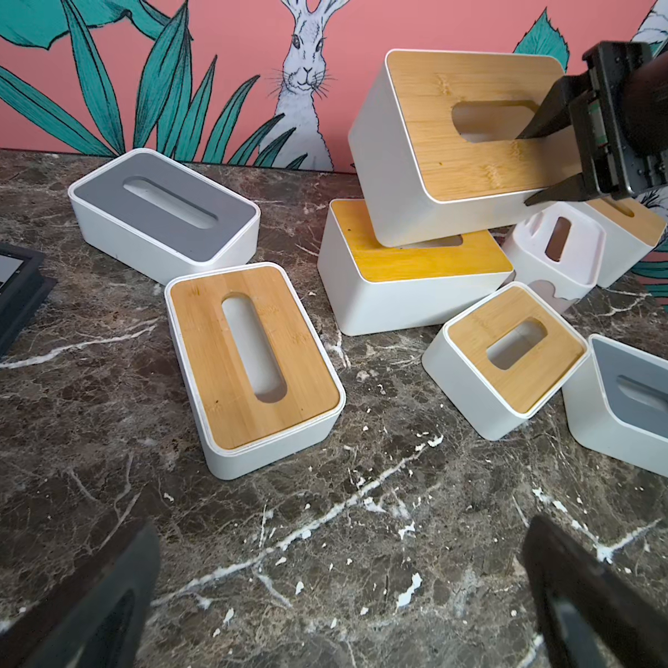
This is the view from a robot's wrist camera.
What's the distance between the gripper's fingertips and the small bamboo box at [266, 395]? In mm, please. Number only.
=> 243
